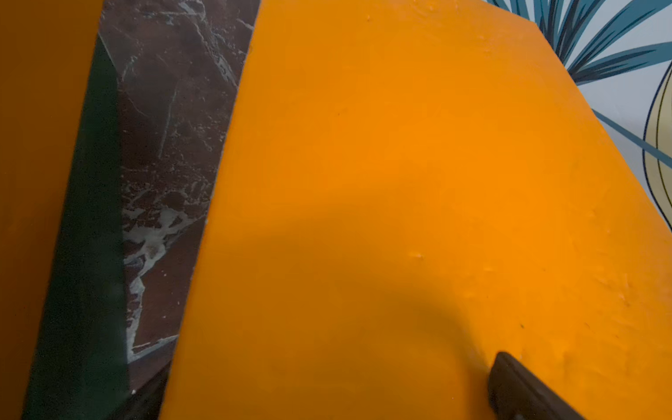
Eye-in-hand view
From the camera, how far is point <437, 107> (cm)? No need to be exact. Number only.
15

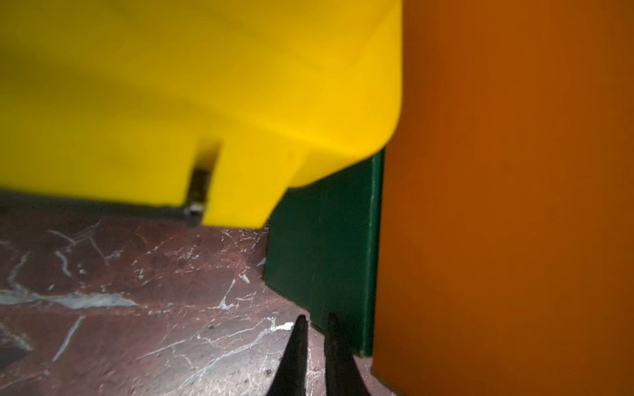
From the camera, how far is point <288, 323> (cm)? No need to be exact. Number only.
19

